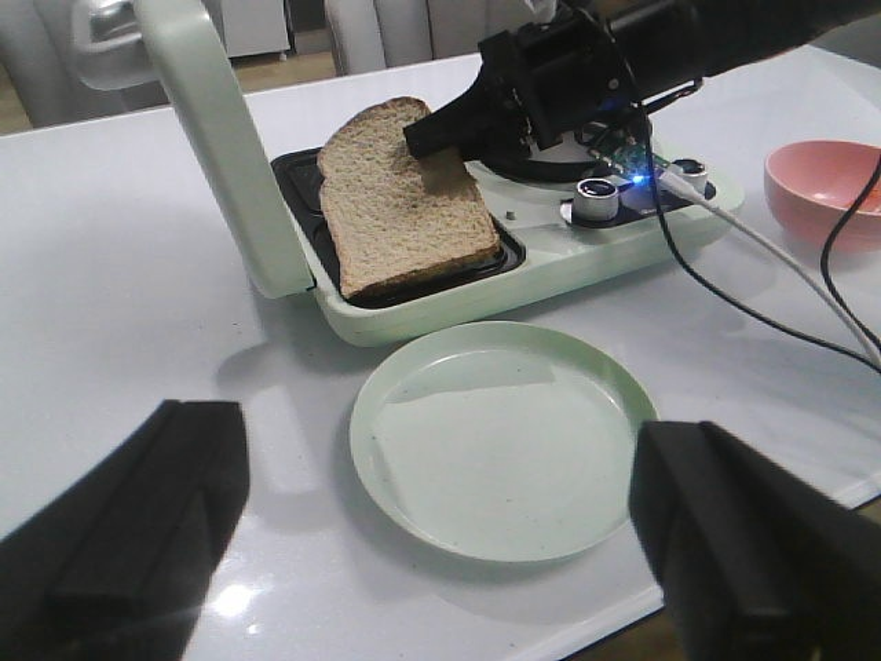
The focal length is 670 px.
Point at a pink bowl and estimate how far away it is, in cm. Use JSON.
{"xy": [815, 178], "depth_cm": 61.1}
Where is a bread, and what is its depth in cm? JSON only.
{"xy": [408, 219], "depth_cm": 45.2}
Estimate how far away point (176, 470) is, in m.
0.08
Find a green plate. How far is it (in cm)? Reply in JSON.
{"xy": [493, 430], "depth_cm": 41.9}
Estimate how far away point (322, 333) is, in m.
0.50
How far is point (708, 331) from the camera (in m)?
0.50
